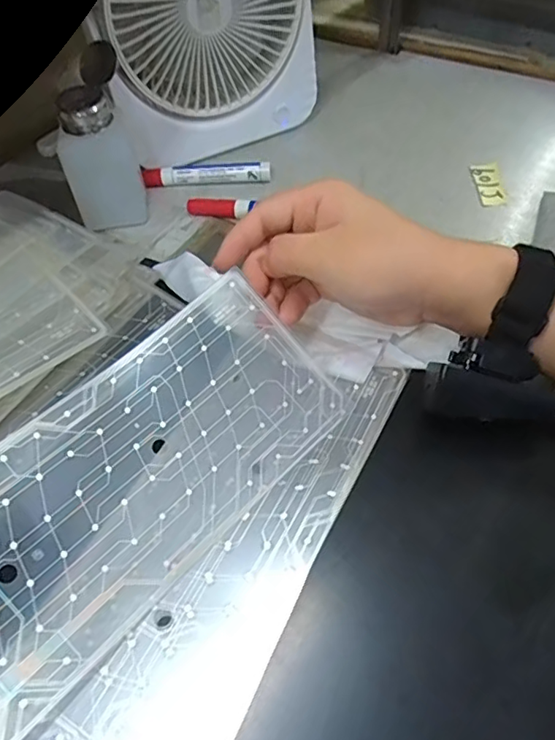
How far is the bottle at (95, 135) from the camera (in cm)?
44.3
